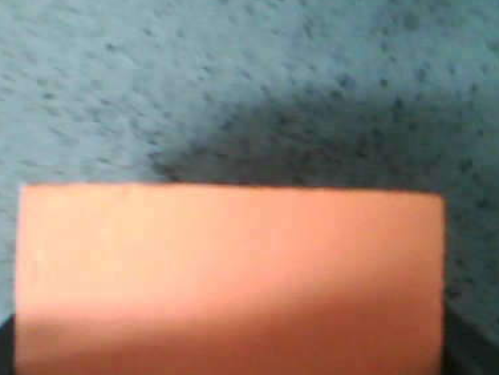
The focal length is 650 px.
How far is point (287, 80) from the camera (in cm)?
17.2
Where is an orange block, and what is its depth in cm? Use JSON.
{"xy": [215, 334], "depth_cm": 8.8}
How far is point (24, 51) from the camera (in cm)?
17.6
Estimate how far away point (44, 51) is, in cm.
17.5
